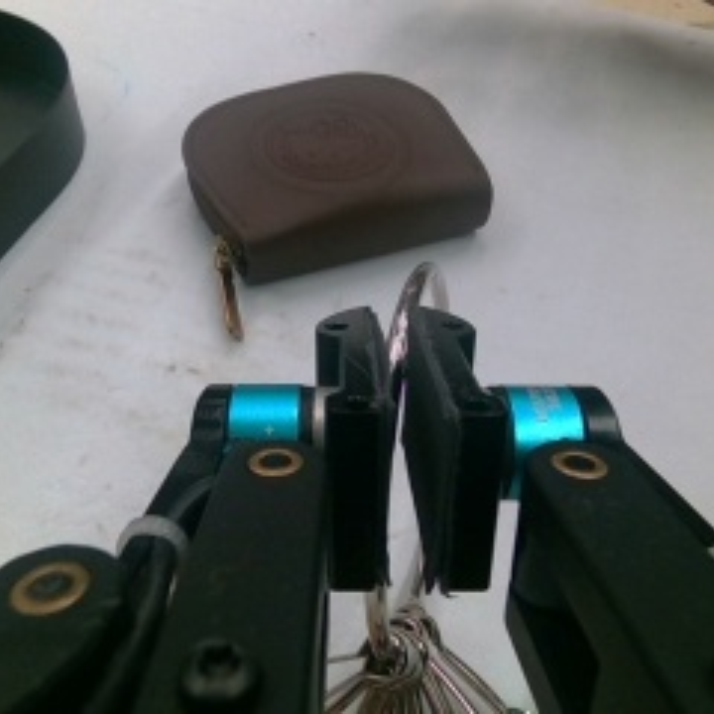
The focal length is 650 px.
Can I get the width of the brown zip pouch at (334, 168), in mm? 106 mm
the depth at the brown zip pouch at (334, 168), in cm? 23.3 cm
